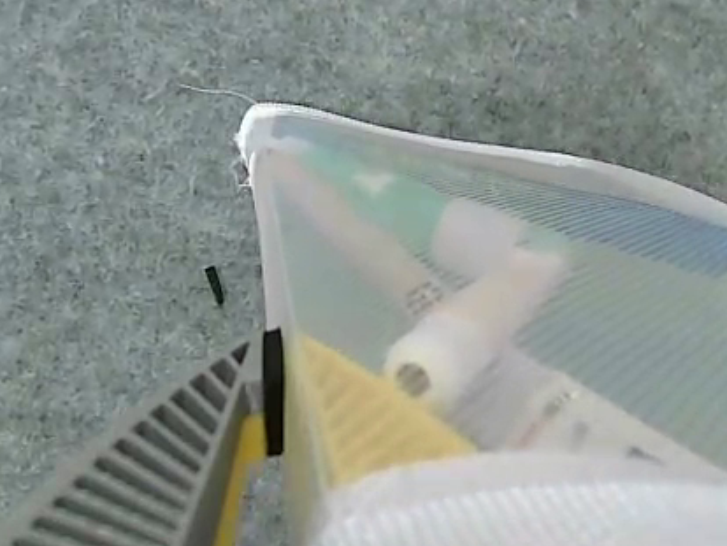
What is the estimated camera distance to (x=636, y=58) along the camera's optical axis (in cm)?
27.5

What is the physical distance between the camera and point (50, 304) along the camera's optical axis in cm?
22.7

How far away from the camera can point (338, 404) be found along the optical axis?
86 millimetres

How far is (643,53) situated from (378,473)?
0.789 ft

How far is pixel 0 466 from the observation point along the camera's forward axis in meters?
0.227

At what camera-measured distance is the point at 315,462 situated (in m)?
0.077

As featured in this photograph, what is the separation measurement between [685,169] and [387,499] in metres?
0.246

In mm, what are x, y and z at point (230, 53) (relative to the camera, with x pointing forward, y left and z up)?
(236, 40, 66)

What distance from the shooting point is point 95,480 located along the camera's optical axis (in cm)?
7.2

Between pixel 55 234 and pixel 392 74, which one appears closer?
pixel 55 234

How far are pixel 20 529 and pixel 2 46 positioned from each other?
18.9cm

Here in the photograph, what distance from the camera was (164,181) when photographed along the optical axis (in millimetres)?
234

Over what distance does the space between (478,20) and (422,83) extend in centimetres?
2.8

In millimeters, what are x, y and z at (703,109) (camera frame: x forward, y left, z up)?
(283, -118, 57)

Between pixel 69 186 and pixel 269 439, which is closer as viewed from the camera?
pixel 269 439

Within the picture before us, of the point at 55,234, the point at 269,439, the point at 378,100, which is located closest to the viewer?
the point at 269,439

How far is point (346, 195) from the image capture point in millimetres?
174

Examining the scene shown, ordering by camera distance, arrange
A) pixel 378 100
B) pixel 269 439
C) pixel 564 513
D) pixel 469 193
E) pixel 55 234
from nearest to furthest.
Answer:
pixel 564 513 → pixel 269 439 → pixel 469 193 → pixel 55 234 → pixel 378 100

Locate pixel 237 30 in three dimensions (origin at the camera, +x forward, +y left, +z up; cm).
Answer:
(23.6, 3.8, 7.3)

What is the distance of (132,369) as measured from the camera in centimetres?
23.6

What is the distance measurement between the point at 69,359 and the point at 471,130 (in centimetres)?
14.3

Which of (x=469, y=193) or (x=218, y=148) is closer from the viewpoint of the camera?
(x=469, y=193)

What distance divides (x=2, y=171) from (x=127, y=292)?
49mm
